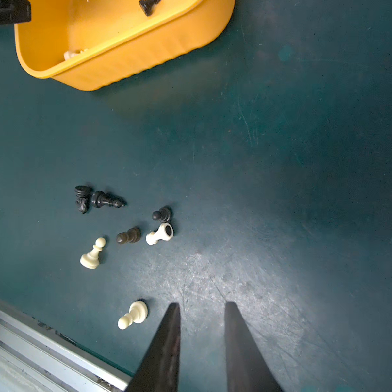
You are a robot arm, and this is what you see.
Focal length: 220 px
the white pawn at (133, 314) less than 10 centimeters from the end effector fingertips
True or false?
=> false
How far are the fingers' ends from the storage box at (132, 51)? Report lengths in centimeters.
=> 22.0 centimeters
